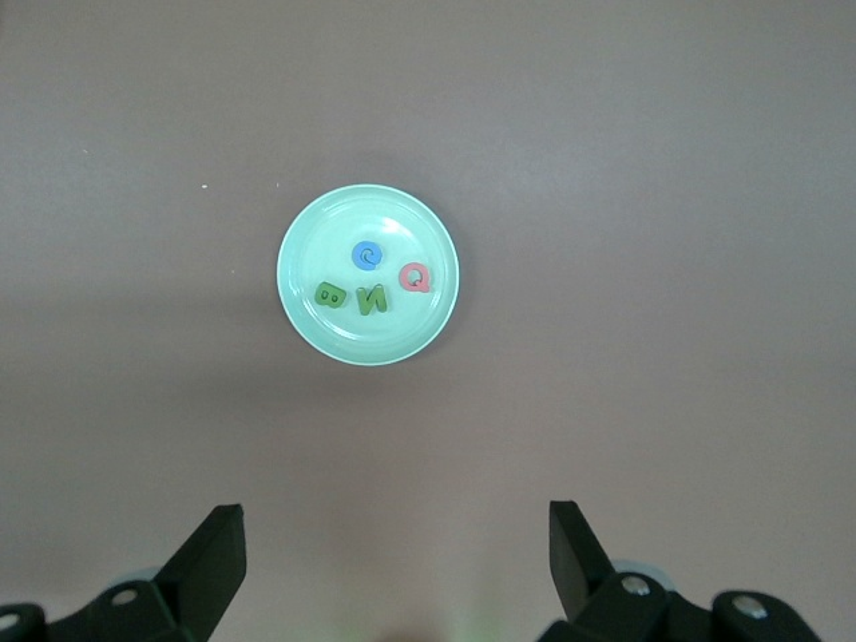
**Where along the depth axis is the pale green plate, counting from the camera (centimeters)? Digits only.**
58.3

**Would you mind estimating how wide the pale green plate is (centimeters)? Digits only.**
19.9

